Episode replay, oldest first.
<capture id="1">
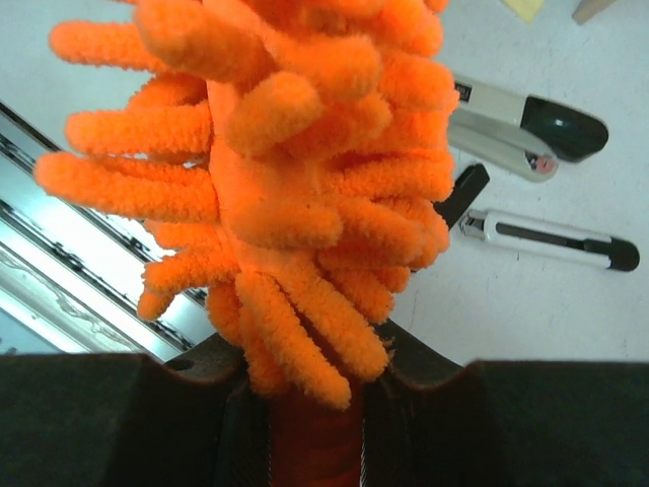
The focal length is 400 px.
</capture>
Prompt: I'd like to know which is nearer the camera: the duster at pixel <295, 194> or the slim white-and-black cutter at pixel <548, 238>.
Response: duster

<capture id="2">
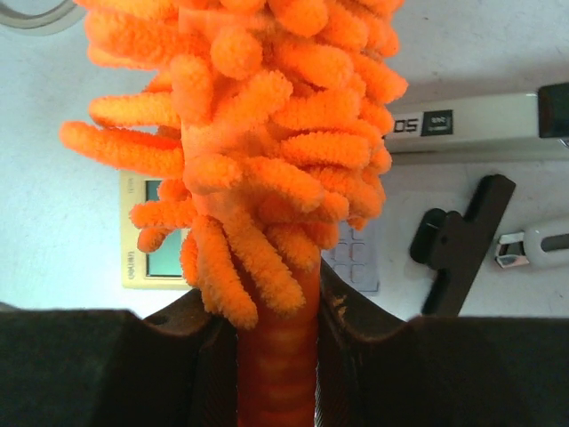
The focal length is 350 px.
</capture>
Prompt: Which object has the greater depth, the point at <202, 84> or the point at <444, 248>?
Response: point at <444, 248>

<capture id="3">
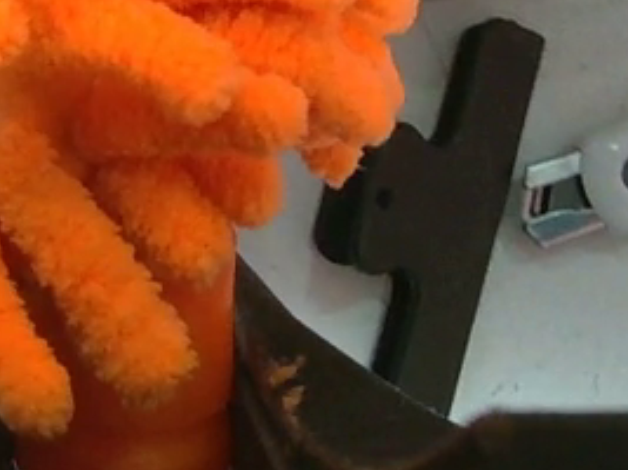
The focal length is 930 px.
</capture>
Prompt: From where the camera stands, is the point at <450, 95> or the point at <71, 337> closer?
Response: point at <71, 337>

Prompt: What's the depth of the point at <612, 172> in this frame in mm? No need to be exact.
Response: 243

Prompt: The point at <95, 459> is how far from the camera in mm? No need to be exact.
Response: 90

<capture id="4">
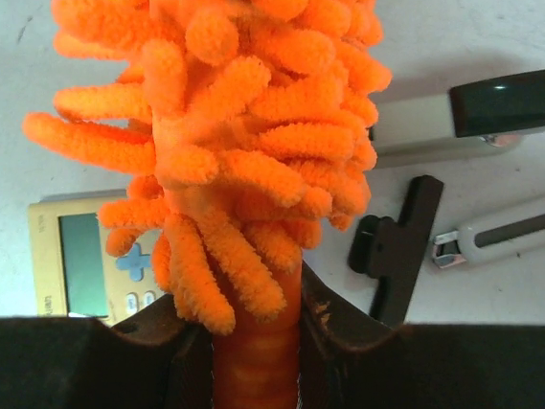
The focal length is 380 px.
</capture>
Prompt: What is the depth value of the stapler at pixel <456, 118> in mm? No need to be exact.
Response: 190

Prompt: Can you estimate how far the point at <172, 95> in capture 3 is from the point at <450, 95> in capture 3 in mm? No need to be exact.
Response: 174

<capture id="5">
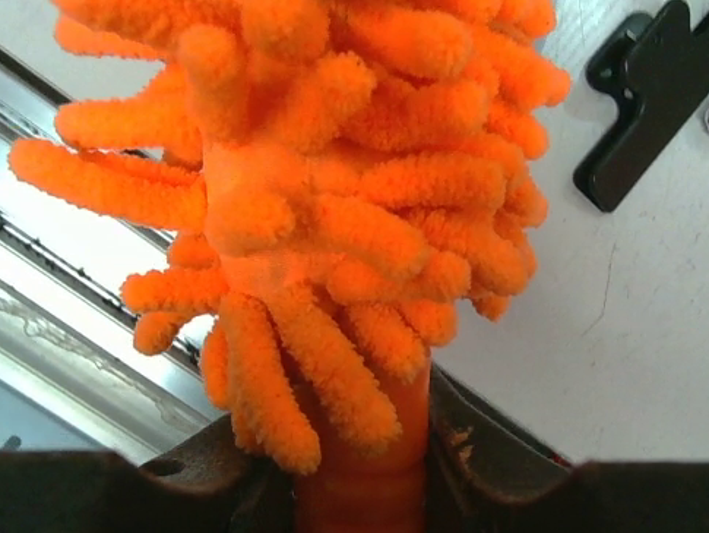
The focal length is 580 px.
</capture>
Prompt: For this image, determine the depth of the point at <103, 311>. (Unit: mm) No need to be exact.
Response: 204

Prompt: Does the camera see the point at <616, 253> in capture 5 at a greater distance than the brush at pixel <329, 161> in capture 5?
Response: yes

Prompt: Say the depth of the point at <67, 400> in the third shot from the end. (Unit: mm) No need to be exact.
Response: 78

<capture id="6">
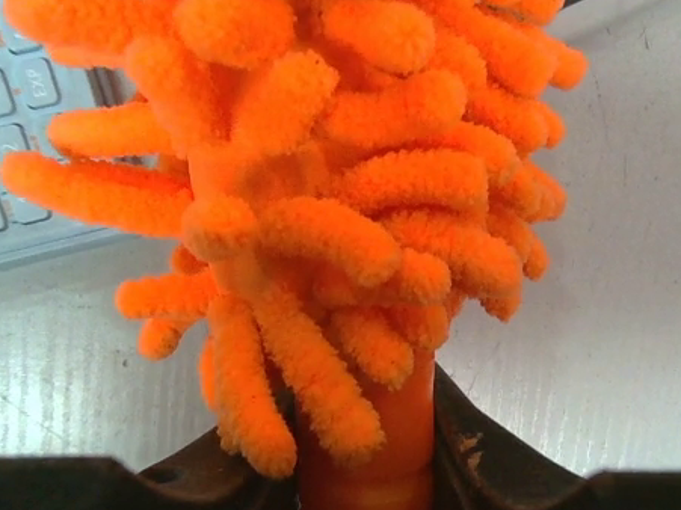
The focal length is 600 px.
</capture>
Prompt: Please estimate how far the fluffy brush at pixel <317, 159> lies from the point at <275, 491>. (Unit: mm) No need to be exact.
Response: 45

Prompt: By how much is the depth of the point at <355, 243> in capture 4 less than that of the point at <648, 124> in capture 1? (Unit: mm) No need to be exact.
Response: 131

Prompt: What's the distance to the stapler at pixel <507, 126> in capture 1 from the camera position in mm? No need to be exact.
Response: 274

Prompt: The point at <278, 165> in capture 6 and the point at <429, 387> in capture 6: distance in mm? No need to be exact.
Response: 43

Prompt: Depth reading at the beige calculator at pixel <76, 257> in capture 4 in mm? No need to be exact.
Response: 210

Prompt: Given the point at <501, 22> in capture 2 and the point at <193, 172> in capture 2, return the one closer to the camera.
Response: point at <193, 172> in capture 2

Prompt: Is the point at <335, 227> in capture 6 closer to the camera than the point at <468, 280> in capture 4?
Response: yes

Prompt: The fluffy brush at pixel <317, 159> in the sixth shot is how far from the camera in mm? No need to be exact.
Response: 85

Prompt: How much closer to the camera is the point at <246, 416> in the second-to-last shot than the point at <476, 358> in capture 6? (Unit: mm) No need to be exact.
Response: 102

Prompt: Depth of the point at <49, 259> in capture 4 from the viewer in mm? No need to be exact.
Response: 209

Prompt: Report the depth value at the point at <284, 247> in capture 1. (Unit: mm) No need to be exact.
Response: 73

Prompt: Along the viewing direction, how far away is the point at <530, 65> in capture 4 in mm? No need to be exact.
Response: 248

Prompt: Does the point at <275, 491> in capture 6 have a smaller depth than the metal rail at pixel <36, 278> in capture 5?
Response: yes

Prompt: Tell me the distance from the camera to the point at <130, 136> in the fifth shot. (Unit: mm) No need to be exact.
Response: 83

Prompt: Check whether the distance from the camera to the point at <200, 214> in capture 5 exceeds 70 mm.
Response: yes

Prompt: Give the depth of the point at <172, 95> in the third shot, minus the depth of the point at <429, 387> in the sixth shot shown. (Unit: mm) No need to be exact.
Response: -22

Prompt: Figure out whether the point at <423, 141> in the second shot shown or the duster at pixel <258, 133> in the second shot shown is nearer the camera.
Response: duster at pixel <258, 133> in the second shot shown

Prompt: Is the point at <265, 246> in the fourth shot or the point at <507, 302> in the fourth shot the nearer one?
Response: point at <265, 246> in the fourth shot

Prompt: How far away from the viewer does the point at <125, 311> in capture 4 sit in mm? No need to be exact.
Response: 210

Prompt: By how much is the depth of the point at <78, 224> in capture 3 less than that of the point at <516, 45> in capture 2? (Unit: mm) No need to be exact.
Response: 138

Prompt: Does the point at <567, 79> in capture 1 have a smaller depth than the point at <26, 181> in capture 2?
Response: no

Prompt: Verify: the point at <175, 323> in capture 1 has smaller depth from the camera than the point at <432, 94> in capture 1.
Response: no

